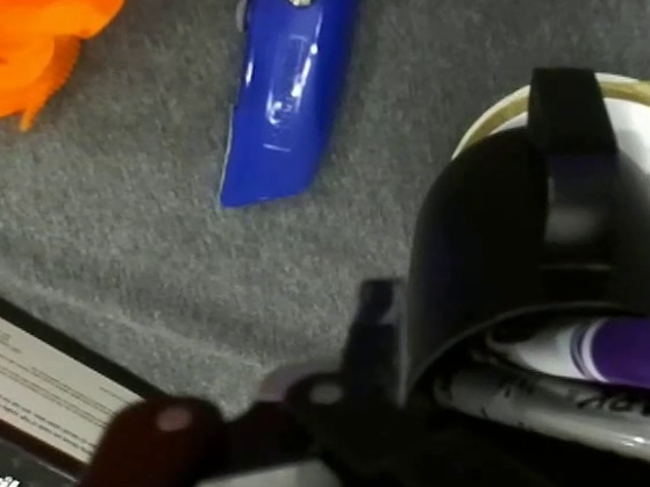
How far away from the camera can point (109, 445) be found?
109 mm

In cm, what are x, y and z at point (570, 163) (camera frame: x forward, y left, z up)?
(18.3, -5.4, 1.8)

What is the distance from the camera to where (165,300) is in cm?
35.3

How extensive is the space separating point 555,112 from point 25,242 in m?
0.222

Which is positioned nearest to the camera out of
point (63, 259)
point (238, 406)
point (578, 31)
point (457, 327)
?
point (457, 327)

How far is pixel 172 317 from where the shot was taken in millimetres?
357

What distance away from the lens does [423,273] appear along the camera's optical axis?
219 millimetres

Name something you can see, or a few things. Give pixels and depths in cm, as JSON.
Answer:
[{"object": "blue utility knife", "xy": [302, 9], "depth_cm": 26.5}, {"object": "black cup", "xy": [494, 242], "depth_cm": 20.0}]

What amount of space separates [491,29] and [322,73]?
57 mm

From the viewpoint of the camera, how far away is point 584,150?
18.4cm

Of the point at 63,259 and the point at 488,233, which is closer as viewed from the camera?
the point at 488,233

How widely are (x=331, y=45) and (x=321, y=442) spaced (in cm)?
18.6

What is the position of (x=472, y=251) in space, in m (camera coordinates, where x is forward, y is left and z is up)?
(0.204, -0.036, -0.002)

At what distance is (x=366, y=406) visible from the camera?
115mm

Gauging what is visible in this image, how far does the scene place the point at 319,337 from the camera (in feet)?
1.167

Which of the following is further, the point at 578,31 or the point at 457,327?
the point at 578,31

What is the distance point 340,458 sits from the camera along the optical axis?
0.104 meters
